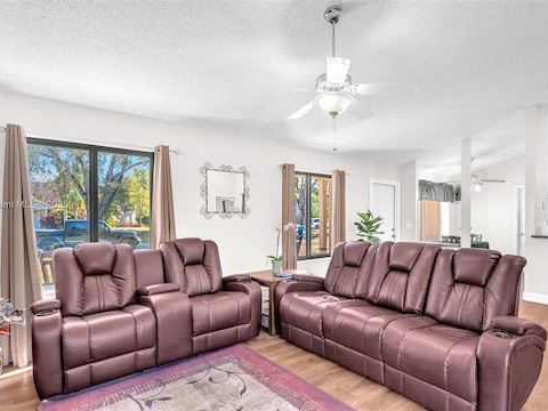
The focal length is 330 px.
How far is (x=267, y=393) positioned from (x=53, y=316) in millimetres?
1681

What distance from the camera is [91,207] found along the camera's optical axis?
3714mm

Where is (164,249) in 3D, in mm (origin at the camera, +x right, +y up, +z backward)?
(-1168, -473, -3614)

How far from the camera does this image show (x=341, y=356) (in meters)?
2.78

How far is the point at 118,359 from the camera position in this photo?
2665 millimetres

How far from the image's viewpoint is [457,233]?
8992 millimetres

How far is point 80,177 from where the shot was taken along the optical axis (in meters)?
3.67

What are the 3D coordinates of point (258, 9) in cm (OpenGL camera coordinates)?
(-10, 131, -221)

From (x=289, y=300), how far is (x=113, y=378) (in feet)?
5.35

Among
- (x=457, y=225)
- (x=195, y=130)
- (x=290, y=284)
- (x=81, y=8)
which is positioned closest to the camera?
(x=81, y=8)

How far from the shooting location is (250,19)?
229 cm

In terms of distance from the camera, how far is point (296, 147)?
5.49 meters

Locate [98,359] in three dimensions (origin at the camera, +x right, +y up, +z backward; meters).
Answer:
(-1.33, -1.17, -2.58)

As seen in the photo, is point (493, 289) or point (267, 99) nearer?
point (493, 289)

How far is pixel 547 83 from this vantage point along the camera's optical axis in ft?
12.3

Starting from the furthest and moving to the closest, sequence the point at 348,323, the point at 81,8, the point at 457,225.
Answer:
the point at 457,225 → the point at 348,323 → the point at 81,8

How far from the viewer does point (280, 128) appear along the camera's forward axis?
4555 mm

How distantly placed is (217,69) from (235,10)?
79 centimetres

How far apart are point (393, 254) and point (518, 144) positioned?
17.0 ft

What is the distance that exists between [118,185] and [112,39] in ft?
6.16

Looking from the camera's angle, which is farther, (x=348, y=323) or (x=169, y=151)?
(x=169, y=151)

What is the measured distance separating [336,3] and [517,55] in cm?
208

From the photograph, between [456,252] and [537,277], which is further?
[537,277]
